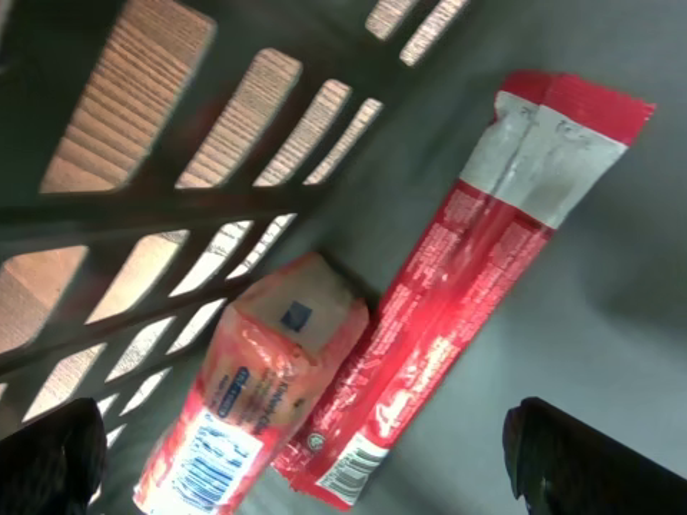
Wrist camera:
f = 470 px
(1) depth from camera for pixel (593, 448)
(in millimetres) Return JSON.
Solution: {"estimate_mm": 75}
(2) Quick one: depth of pixel (291, 395), in millimetres? Return JSON.
Solution: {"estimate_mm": 104}
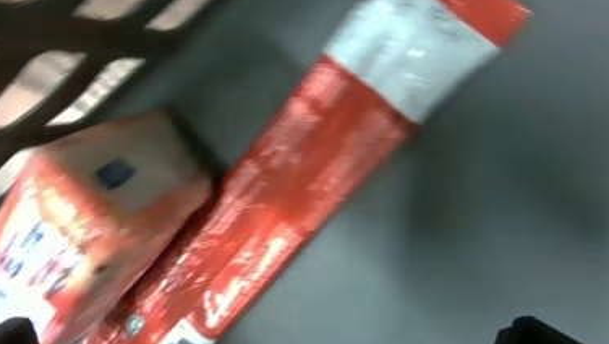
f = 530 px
(3) depth from camera for pixel (133, 68)
(in millimetres) Return JSON.
Solution: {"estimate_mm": 128}
(4) Quick one: depth of pixel (229, 38), in millimetres? Return JSON.
Solution: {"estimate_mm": 135}
